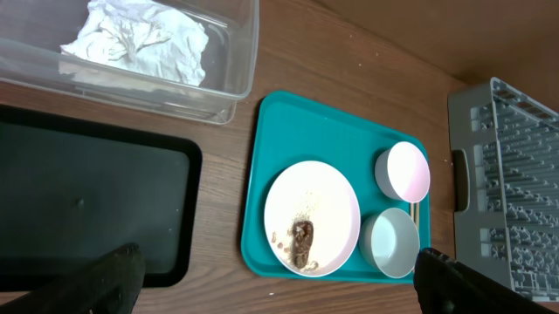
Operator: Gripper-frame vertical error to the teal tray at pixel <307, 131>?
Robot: It's 0.113 m down.
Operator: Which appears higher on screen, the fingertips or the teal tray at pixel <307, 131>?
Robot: The teal tray at pixel <307, 131> is higher in the picture.
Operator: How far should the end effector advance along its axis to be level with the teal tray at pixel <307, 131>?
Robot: Roughly 0.416 m.
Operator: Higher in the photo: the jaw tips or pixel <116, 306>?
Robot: In the photo, the jaw tips appear higher than pixel <116, 306>.
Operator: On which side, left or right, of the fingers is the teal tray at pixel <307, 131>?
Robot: Confirmed: right.
